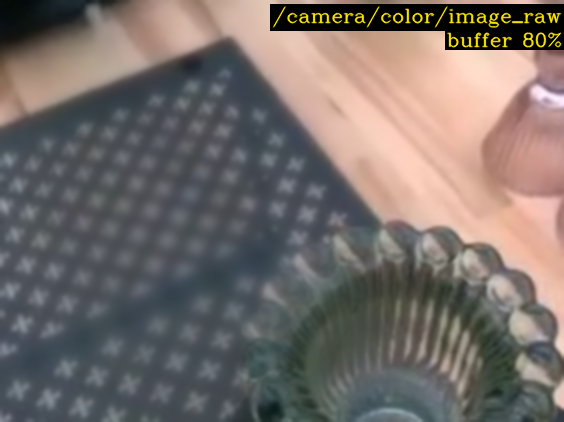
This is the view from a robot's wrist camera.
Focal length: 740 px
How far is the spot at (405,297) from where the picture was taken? 10.0cm.
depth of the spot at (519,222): 43.1cm.
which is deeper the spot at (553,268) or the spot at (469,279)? The spot at (553,268).
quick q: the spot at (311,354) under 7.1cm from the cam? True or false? False.
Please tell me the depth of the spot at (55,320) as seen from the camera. 24.8cm.
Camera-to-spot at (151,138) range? 30.3cm.
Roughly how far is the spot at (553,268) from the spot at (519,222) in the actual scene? 3.7cm.
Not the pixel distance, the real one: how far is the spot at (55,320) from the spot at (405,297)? 17.7cm.
